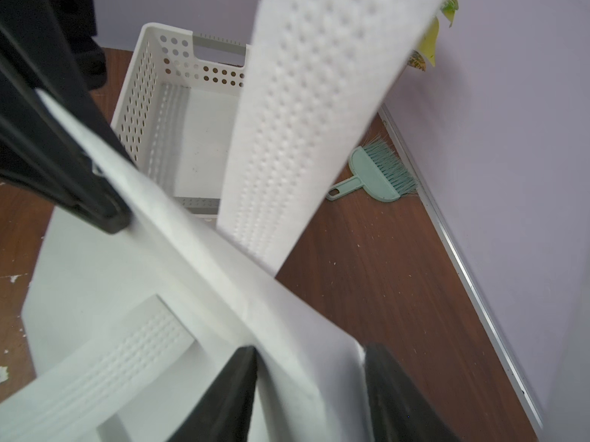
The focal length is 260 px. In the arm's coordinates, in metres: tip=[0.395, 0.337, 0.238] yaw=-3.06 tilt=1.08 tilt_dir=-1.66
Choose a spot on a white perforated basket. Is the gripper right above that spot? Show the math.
White perforated basket: pixel (174, 115)
Spot straight below the gripper: (237, 386)
Error right in the picture ~ -0.156 m
Error up in the picture ~ 0.358 m
Picture right, in the arm's axes = (cos(yaw), sin(yaw)) = (cos(-3.06), sin(-3.06)) = (-0.997, -0.082)
Picture up, in the arm's axes = (-sin(yaw), cos(yaw)) = (0.082, -0.997)
Move = error right * picture right + error up * picture up = -0.156 * (-0.997, -0.082) + 0.358 * (0.082, -0.997) = (0.185, -0.344) m
Target = tip + move = (0.395, 0.337) + (0.185, -0.344) = (0.580, -0.007) m
Distance to move = sqrt(0.185**2 + (-0.344)**2) = 0.391 m
Lined up (within 0.02 m)? 0.391 >= 0.02, so no
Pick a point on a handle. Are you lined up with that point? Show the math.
Handle: pixel (351, 184)
Spot straight below the gripper: (237, 386)
Error right in the picture ~ 0.162 m
Error up in the picture ~ 0.295 m
Picture right, in the arm's axes = (cos(yaw), sin(yaw)) = (cos(-3.06), sin(-3.06)) = (-0.997, -0.082)
Picture up, in the arm's axes = (-sin(yaw), cos(yaw)) = (0.082, -0.997)
Move = error right * picture right + error up * picture up = 0.162 * (-0.997, -0.082) + 0.295 * (0.082, -0.997) = (-0.137, -0.307) m
Target = tip + move = (0.395, 0.337) + (-0.137, -0.307) = (0.258, 0.030) m
Distance to move = sqrt((-0.137)**2 + (-0.307)**2) = 0.336 m
Lined up (within 0.02 m)? 0.336 >= 0.02, so no
